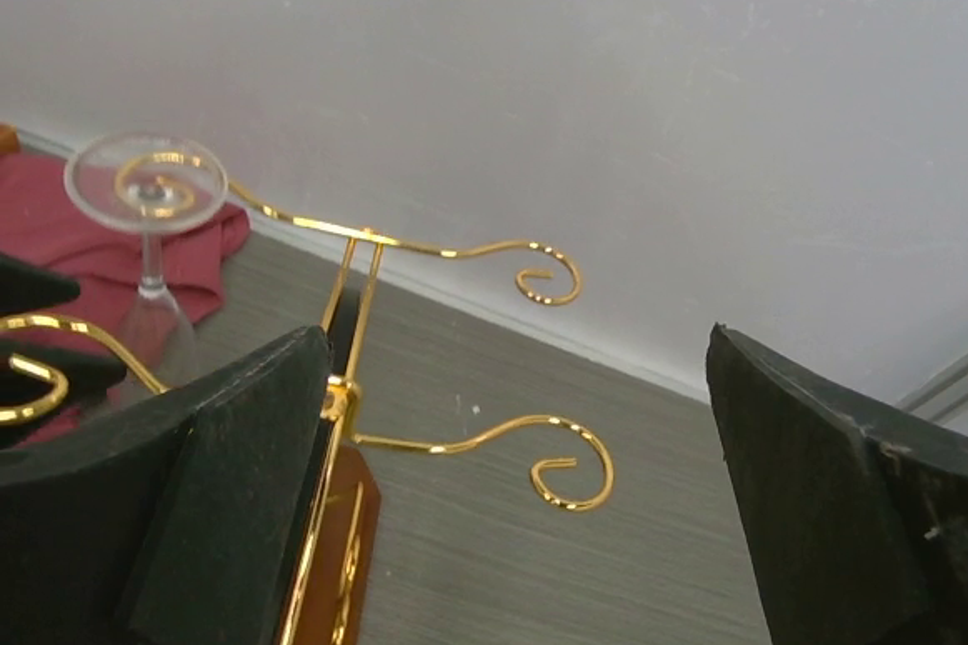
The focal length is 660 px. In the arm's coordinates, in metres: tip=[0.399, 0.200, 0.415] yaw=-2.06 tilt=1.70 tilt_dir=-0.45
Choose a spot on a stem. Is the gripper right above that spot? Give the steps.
Stem: pixel (154, 284)
Spot straight below the gripper: below the picture
Offset right in the picture ≈ -0.146 m
Offset up in the picture ≈ 0.161 m
Picture right, in the arm's axes = (cos(yaw), sin(yaw)) = (cos(-2.06), sin(-2.06)) = (-0.470, -0.883)
Picture up, in the arm's axes = (-sin(yaw), cos(yaw)) = (0.883, -0.470)
Move = offset right × picture right + offset up × picture up = -0.146 × (-0.470, -0.883) + 0.161 × (0.883, -0.470) = (0.211, 0.053) m
Target = tip + move = (0.399, 0.200) + (0.211, 0.053) = (0.610, 0.253) m
Length of the move = √(0.211² + 0.053²) = 0.218 m
Lined up (within 0.02 m)? 0.218 ≥ 0.02, so no
